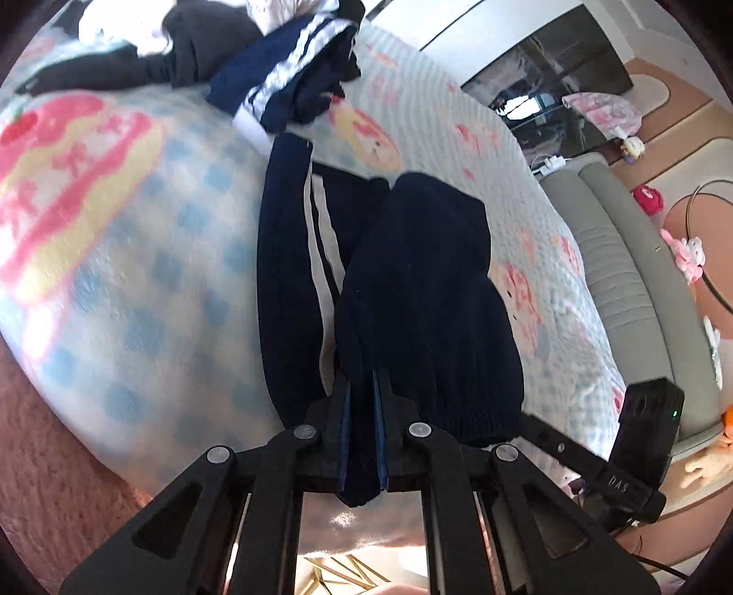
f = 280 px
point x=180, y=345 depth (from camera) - 3.9 inches
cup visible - false
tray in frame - false
